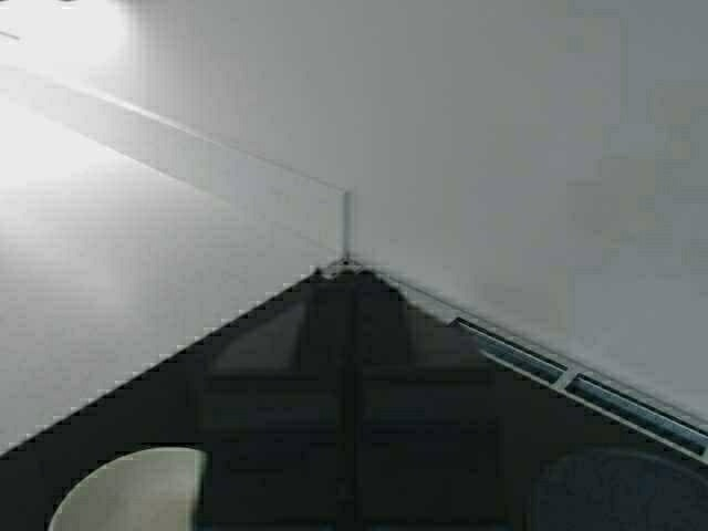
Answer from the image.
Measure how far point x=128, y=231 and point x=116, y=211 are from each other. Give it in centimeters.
8.4
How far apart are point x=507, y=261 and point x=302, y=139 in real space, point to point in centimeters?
35.3
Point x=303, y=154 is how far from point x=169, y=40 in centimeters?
33.0
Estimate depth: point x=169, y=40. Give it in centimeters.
114.4
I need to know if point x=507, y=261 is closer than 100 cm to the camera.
yep
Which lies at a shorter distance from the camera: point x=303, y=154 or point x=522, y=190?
point x=522, y=190
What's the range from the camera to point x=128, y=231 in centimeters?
110.9
